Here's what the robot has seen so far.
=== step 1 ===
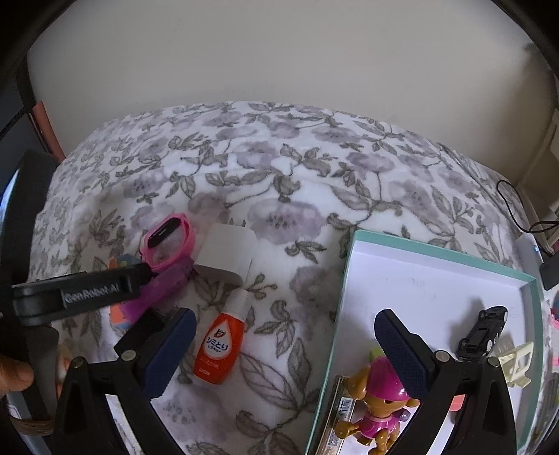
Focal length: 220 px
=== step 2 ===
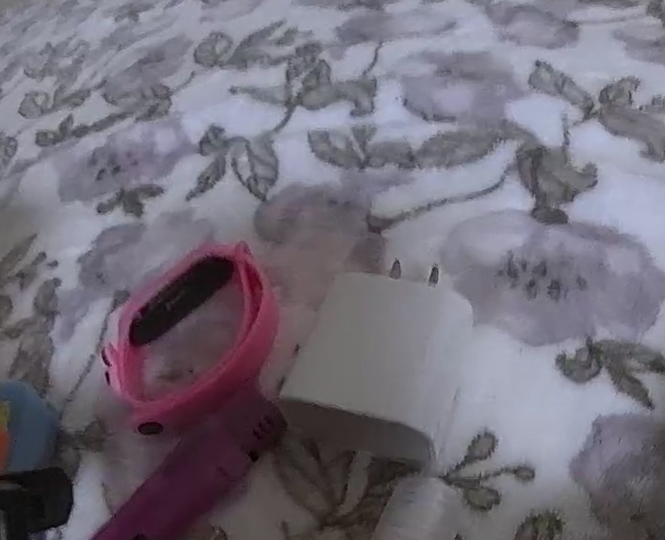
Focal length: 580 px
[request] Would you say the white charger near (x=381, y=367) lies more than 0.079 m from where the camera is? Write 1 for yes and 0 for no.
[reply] 1
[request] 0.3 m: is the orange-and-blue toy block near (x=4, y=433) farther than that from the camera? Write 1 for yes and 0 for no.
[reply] 0
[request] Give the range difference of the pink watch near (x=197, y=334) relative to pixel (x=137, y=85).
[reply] -0.141 m.
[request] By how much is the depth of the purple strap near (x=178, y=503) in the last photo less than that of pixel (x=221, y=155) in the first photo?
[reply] 0.118 m.
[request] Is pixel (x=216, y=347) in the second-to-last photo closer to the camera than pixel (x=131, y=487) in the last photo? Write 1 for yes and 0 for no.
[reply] 1
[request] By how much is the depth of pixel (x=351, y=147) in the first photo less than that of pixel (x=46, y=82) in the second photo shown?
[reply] 0.117 m.
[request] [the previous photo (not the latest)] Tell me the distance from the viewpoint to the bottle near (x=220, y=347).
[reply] 0.132 m.
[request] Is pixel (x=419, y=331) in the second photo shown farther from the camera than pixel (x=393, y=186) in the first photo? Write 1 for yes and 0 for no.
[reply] 0
